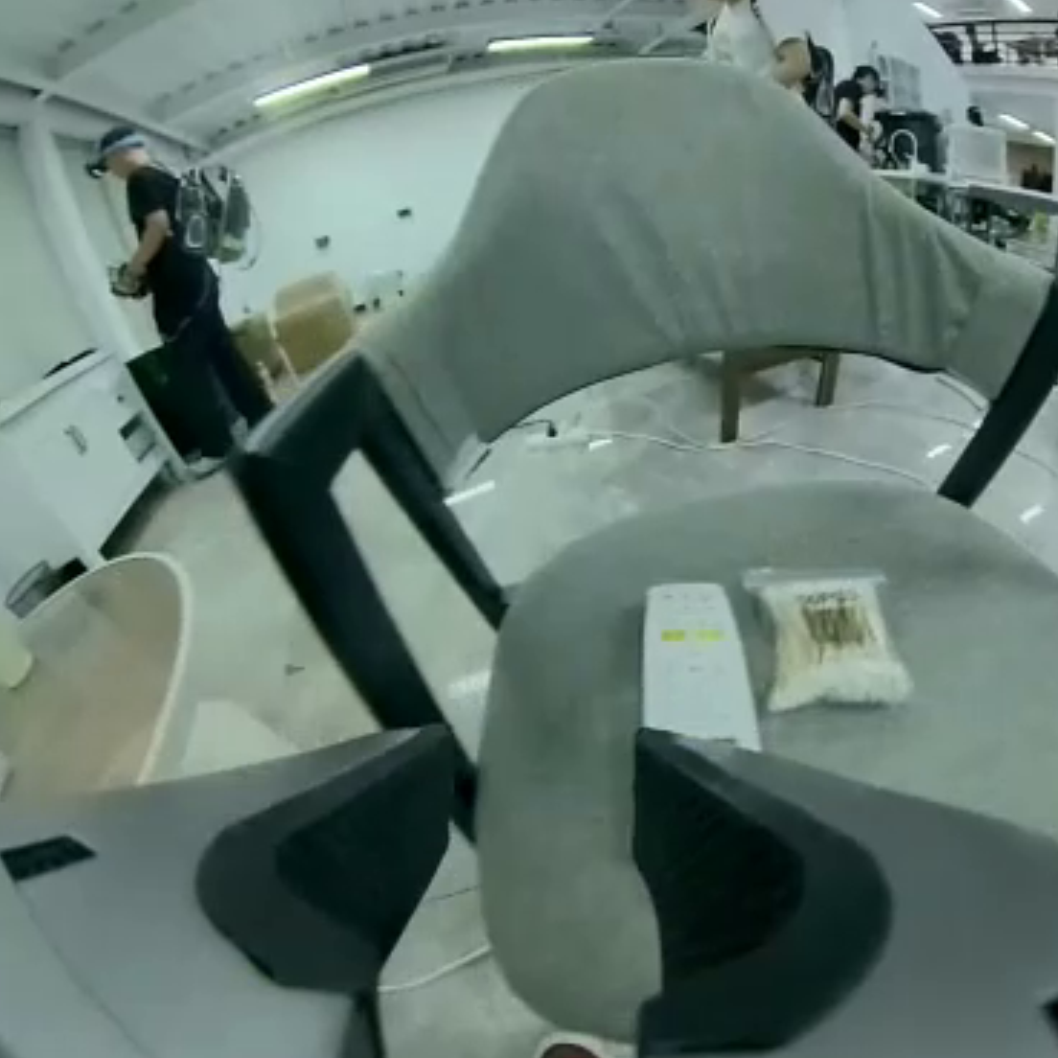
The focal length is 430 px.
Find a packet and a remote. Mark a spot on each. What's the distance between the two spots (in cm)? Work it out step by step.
Packet: at (832, 639), depth ≈ 22.0 cm
Remote: at (691, 662), depth ≈ 21.9 cm
Offset across the image ≈ 8.8 cm
Depth offset = 22.0 - 21.9 = 0.1 cm
Total distance = sqrt(offset across the image^2 + depth offset^2) = sqrt(8.8^2 + 0.1^2) = 8.8 cm
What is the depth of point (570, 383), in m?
0.361
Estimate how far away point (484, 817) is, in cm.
19.9
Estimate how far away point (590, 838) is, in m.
0.178
